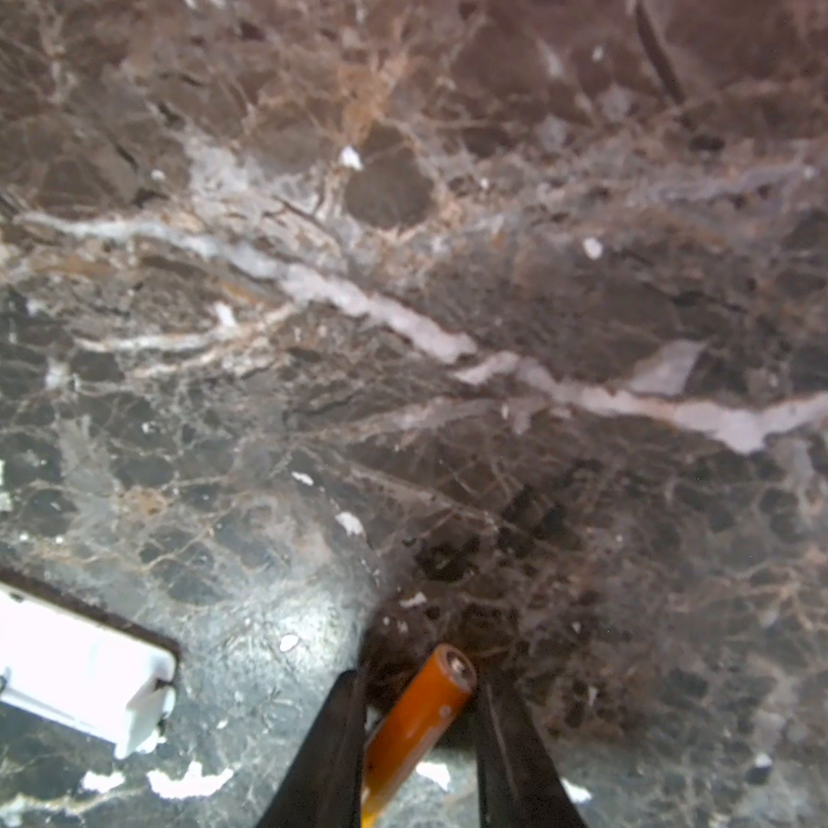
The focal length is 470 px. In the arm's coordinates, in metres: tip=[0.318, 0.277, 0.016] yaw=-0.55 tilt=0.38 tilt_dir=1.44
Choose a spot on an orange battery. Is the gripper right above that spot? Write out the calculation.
Orange battery: pixel (416, 723)
Where the gripper would land: (411, 694)
Offset right in the picture ≈ 0.001 m
Offset up in the picture ≈ -0.004 m
Picture right, in the arm's axes = (cos(yaw), sin(yaw)) = (cos(-0.55), sin(-0.55)) = (0.853, -0.523)
Picture up, in the arm's axes = (-sin(yaw), cos(yaw)) = (0.523, 0.853)
Move = offset right · picture right + offset up · picture up = 0.001 · (0.853, -0.523) + (-0.004) · (0.523, 0.853) = (-0.001, -0.004) m
Goal = tip + move = (0.318, 0.277) + (-0.001, -0.004) = (0.317, 0.273) m
Length of the move = √((-0.001)² + (-0.004)²) = 0.004 m
Lined up (within 0.02 m)? 0.004 < 0.02, so yes
